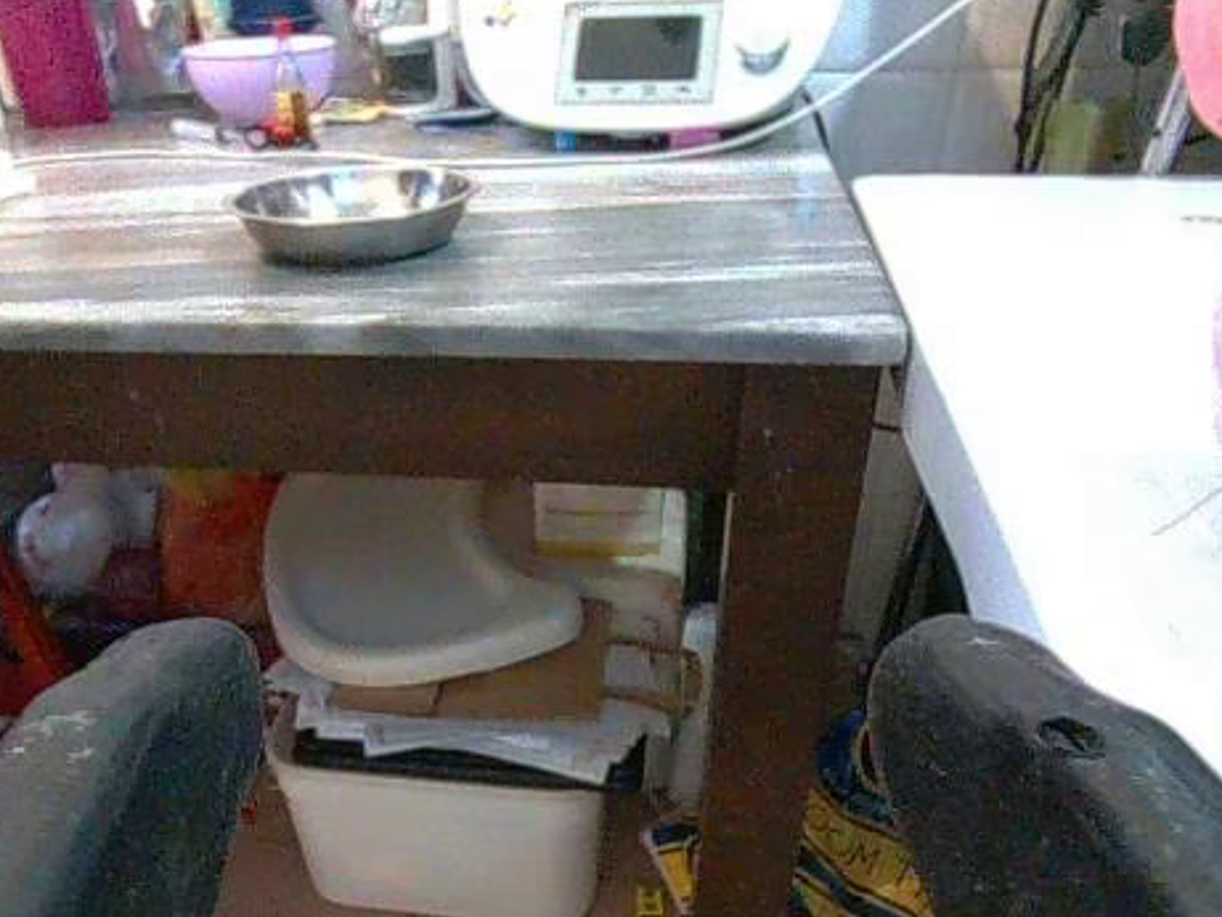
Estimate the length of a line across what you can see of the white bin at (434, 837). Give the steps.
Real size ~ 30.2 cm
Edge pixels: (285, 797), (594, 881)
Size in the image = sqrt((594 - 285)**2 + (881 - 797)**2) = 320 px
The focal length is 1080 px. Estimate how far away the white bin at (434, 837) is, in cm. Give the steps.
Depth = focal length * real size / size in the image = 1080 * 30.2 / 320 = 101.9 cm
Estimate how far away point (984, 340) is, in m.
0.442
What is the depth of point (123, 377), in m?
0.525
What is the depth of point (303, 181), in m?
0.610
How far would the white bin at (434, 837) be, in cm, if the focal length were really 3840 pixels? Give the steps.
Depth = focal length * real size / size in the image = 3840 * 30.2 / 320 = 362.4 cm
